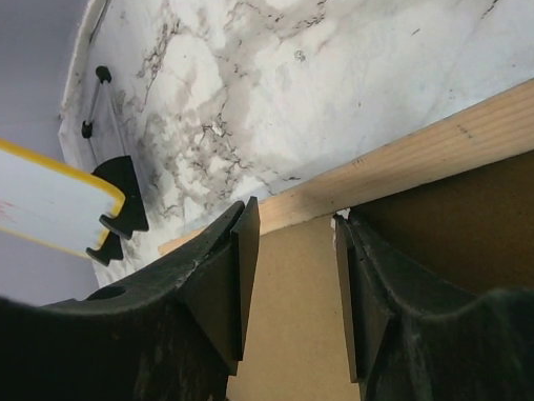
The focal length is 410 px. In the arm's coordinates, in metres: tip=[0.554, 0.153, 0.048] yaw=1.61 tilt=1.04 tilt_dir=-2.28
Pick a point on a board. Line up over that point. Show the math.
Board: at (32, 197)
Spot straight below the gripper: (324, 211)
Gap right in the picture ≈ -0.311 m
Gap up in the picture ≈ -0.055 m, after correcting for the viewing angle (in raw pixels, the point is above the landing spot)
Picture right, in the arm's axes = (cos(yaw), sin(yaw)) = (cos(1.61), sin(1.61)) = (-0.039, 0.999)
Picture up, in the arm's axes = (-sin(yaw), cos(yaw)) = (-0.999, -0.039)
Move = gap right × picture right + gap up × picture up = -0.311 × (-0.039, 0.999) + (-0.055) × (-0.999, -0.039) = (0.067, -0.309) m
New position = tip + move = (0.554, 0.153) + (0.067, -0.309) = (0.621, -0.156) m
Length of the move = √(0.067² + (-0.309)²) = 0.316 m
Lined up before the move (within 0.02 m)? 0.316 ≥ 0.02, so no
